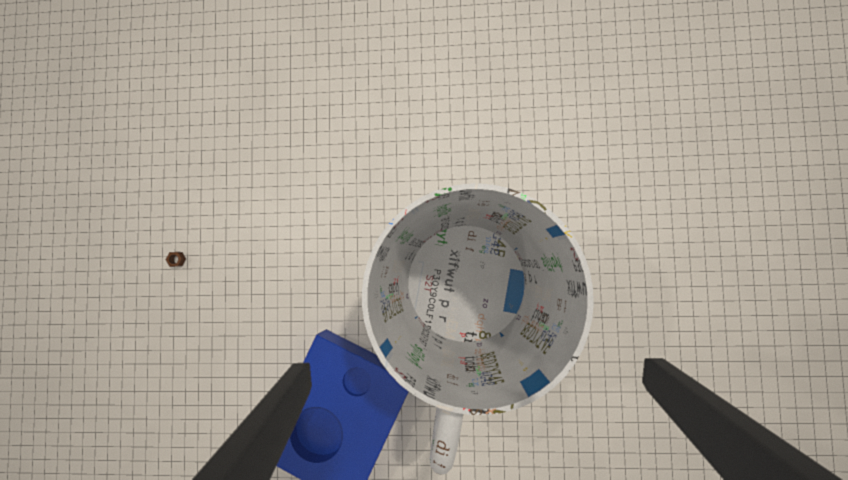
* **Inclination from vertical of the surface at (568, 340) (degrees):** 0
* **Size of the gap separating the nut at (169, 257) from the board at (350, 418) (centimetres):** 10.5
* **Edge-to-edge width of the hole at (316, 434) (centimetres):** 3.2
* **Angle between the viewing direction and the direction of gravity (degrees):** 5
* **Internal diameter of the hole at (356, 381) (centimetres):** 1.7
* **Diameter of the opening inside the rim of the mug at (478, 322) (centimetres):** 8.1
